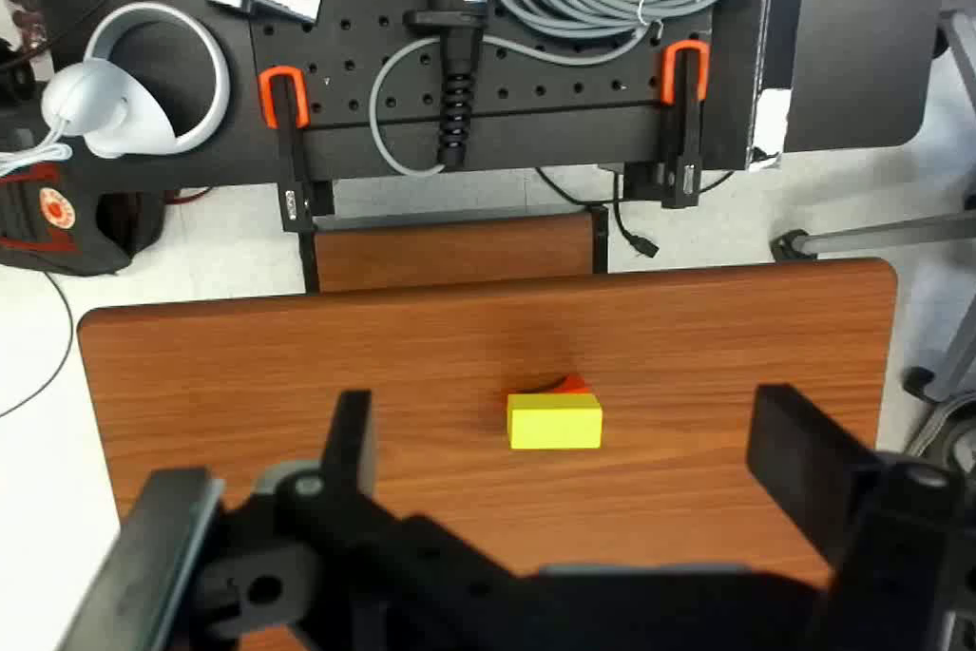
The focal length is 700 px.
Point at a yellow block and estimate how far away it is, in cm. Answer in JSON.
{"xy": [555, 421], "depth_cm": 47.1}
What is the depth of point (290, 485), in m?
0.11
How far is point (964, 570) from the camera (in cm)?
10.2
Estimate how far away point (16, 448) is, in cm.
138.0
